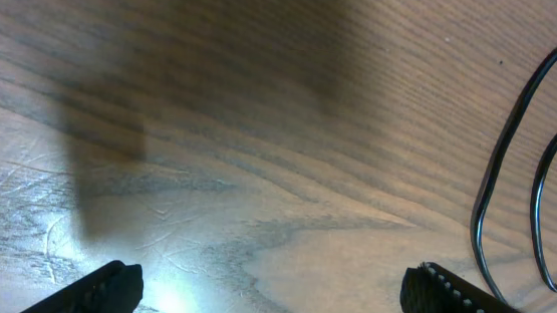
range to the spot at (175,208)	5.4 inches
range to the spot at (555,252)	9.2 inches
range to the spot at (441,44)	6.5 inches
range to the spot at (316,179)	6.2 inches
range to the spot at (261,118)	5.6 inches
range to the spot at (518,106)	7.6 inches
